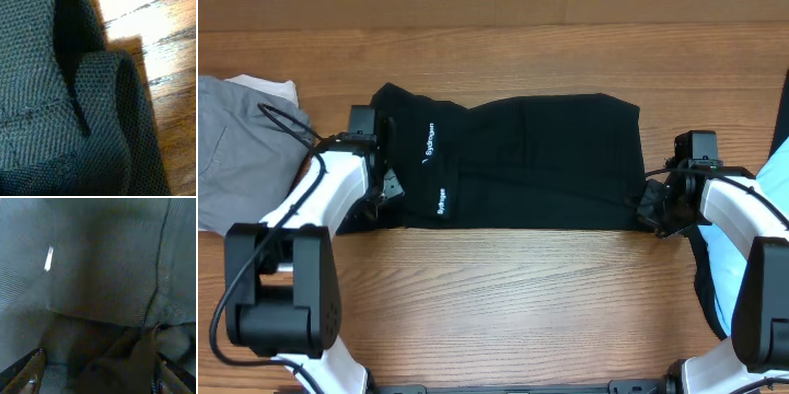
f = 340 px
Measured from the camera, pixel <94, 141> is 7.6 centimetres away.
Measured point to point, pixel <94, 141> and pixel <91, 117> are 0.7 centimetres apart.
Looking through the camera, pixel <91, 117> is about 7.2 centimetres away.
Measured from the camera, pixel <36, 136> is 7.0 centimetres away.
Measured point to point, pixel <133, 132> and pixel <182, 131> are 1.4 centimetres apart.
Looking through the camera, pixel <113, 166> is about 7.9 centimetres away.
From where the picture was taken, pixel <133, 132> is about 8.3 centimetres away.
